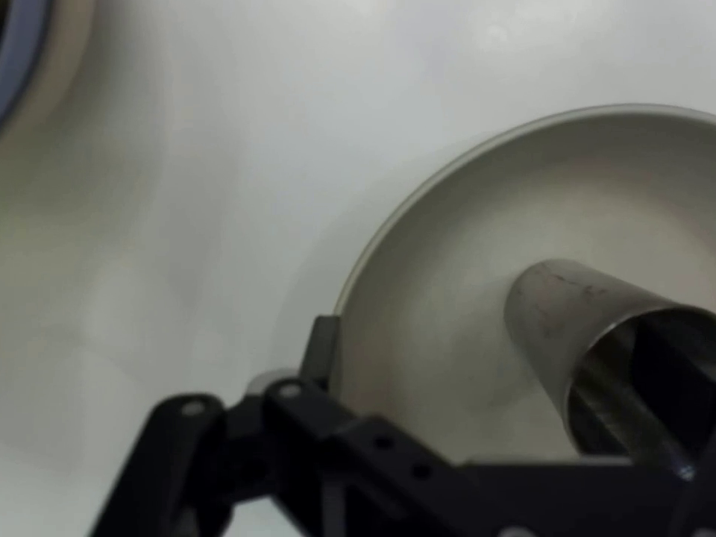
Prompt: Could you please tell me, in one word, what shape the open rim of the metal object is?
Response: Round

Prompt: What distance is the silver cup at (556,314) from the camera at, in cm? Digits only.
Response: 18.5

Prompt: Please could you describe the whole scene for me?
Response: A black gripper reaches in from the bottom of the view, over a shallow, pale round dish on a white surface. A hollow, silvery metal cup or tube is over the dish, near the gripper. Part of another rounded object with a bluish edge shows in the top left corner.

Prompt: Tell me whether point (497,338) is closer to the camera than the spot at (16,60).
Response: no

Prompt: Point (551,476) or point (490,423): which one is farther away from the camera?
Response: point (490,423)

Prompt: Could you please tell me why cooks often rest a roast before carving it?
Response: Resting helps the meat keep more of its juices when it is cut.

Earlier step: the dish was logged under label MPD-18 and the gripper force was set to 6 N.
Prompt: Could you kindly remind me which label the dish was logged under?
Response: Label MPD-18

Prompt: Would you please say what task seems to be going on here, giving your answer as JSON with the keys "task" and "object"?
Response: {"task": "gripping or placing an object in a shallow round dish", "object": "hollow metal cup or tube"}

